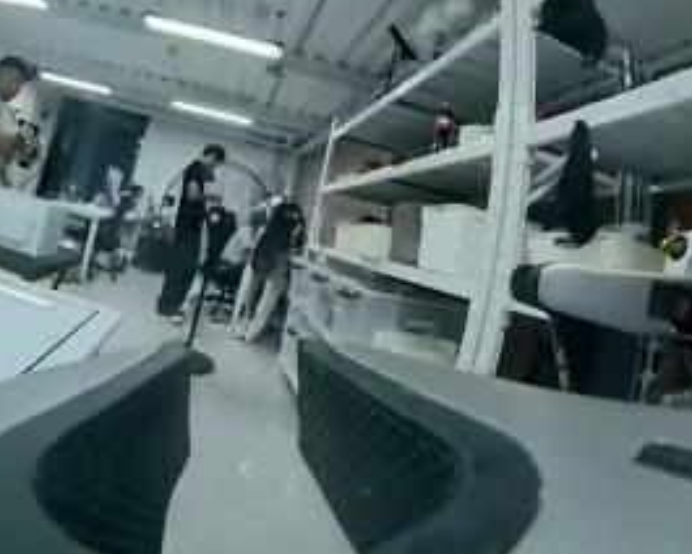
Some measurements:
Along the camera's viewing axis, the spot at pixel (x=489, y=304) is 114 cm out.
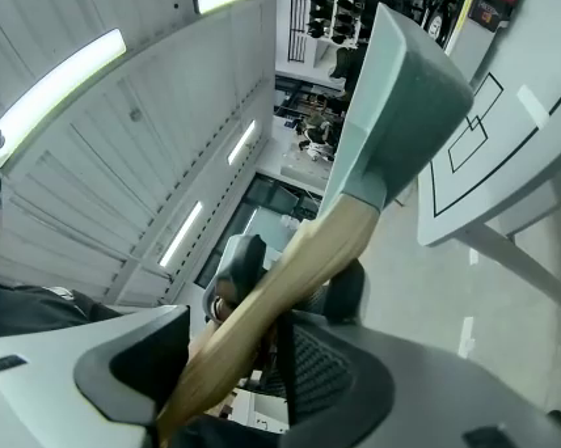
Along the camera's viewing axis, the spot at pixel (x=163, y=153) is 219 cm out.
